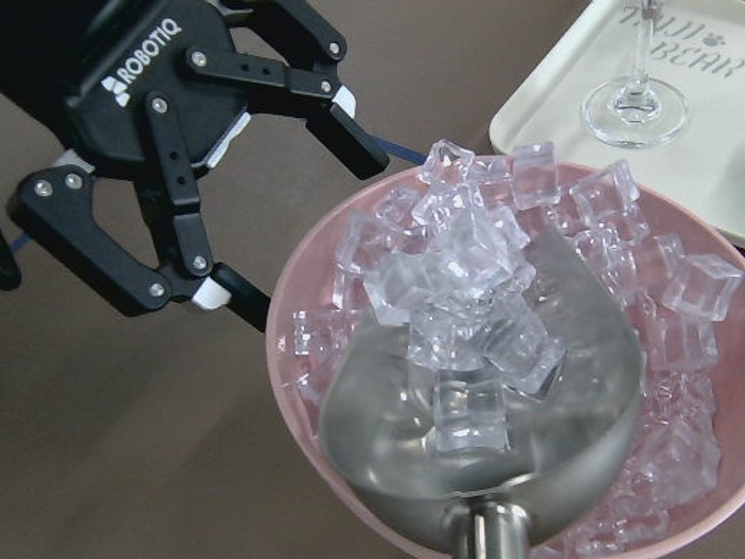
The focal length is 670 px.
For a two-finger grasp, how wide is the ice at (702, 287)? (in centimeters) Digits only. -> 2.5
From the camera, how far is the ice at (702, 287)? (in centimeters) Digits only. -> 27.9
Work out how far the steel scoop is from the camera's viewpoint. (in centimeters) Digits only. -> 14.4
